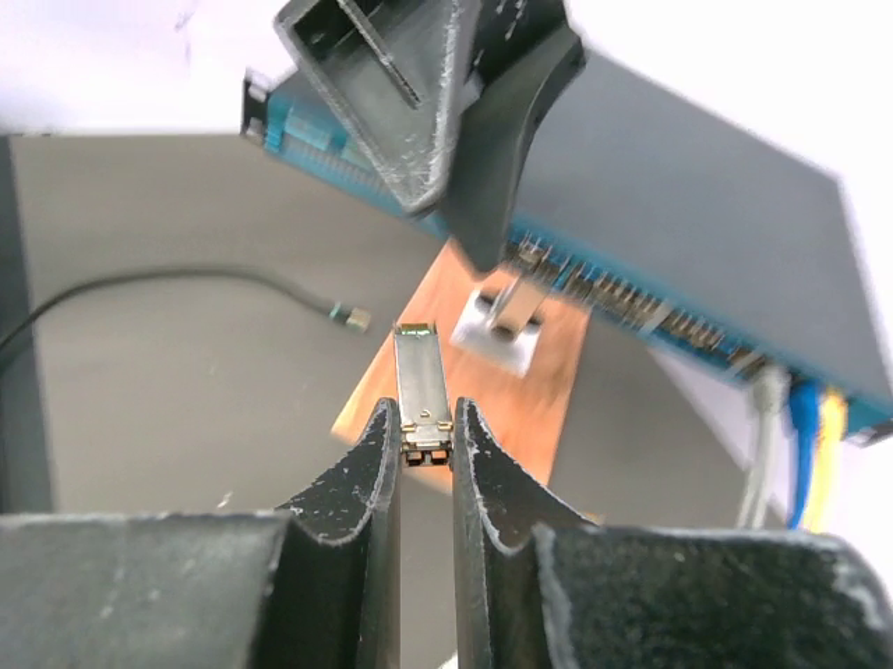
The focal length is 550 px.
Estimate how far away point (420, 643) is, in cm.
44.8
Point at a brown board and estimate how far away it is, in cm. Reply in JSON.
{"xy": [516, 404], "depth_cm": 62.1}
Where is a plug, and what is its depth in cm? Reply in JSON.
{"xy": [350, 318], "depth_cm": 63.5}
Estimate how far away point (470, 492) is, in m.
0.087
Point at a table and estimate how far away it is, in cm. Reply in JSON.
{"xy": [168, 418], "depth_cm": 50.3}
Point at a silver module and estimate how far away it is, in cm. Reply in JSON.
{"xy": [417, 370], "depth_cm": 15.3}
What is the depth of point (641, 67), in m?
0.695
